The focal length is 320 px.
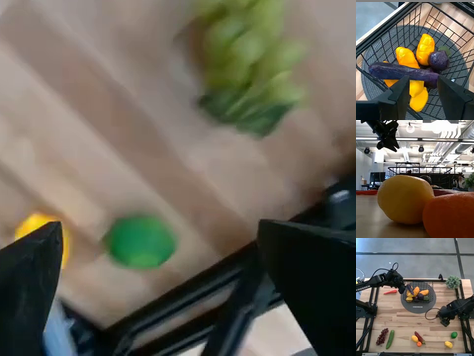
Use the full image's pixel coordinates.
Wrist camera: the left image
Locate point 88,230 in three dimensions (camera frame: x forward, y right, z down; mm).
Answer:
(323, -93, 54)

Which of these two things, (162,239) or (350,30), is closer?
(350,30)

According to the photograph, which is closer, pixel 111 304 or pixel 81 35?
pixel 81 35

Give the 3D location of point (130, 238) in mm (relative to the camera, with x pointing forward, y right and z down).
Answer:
(291, -44, 56)

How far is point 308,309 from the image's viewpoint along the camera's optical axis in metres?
0.087

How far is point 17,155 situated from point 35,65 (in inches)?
3.38

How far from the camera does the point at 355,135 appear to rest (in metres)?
0.294

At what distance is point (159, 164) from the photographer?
294 mm

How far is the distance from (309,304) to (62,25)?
24.3cm

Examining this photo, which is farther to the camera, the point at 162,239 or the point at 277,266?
the point at 162,239

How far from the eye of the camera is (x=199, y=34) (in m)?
0.247

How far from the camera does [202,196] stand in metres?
0.312

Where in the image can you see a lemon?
(32,224)

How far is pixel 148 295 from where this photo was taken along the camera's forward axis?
36.9 cm

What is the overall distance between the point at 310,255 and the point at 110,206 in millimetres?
248

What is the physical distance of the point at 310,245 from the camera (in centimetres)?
8.5

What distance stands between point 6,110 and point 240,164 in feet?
0.701

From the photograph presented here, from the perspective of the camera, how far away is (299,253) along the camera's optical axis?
0.291 feet
